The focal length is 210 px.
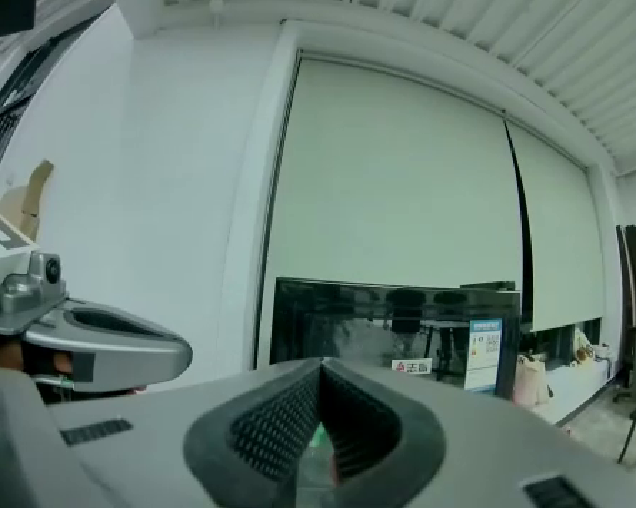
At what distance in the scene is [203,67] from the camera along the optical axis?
2.967 ft

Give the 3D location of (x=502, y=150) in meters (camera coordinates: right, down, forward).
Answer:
(1.491, -0.827, 1.314)

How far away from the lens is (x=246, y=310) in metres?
0.825

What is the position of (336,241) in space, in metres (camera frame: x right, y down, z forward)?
(0.092, -0.060, 1.064)

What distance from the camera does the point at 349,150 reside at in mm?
1122

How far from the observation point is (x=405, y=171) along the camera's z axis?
3.797 ft

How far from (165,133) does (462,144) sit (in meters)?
1.830

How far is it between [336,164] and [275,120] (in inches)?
15.39

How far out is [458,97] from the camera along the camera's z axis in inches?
51.31

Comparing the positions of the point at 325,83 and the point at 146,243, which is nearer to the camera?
the point at 146,243

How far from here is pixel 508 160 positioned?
1314mm

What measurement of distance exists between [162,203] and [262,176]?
1.537ft

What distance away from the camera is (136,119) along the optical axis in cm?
83.6

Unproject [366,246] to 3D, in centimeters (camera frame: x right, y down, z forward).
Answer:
(24.8, -4.0, 108.5)

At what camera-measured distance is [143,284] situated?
2.557 ft

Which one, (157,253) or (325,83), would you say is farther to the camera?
(325,83)

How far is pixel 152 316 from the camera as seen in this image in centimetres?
76.4

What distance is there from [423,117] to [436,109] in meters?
0.181

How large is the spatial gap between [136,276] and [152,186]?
41.0 centimetres

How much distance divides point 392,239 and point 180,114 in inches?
50.32

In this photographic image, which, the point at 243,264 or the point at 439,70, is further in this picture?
the point at 439,70
